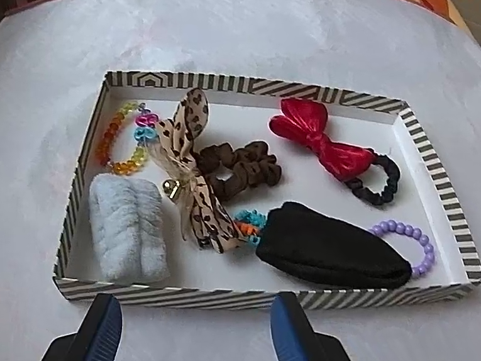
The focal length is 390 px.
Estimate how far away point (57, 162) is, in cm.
33.0
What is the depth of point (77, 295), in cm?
24.6
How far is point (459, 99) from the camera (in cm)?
44.4
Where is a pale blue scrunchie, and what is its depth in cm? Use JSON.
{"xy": [129, 234], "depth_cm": 24.7}
